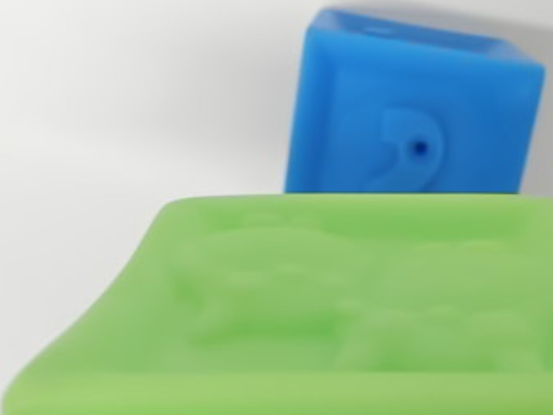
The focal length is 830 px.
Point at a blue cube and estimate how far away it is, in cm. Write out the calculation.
Position in the image: (408, 109)
Edges: (298, 99), (530, 131)
Apparent size = √((530 − 298)² + (131 − 99)²) = 234 px
True size ≈ 5.3 cm
Depth = focal length × true size ÷ apparent size = 830 × 5.3 ÷ 234 = 18.8 cm
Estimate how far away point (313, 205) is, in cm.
10.2
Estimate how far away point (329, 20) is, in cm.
20.2
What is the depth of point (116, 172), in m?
0.24
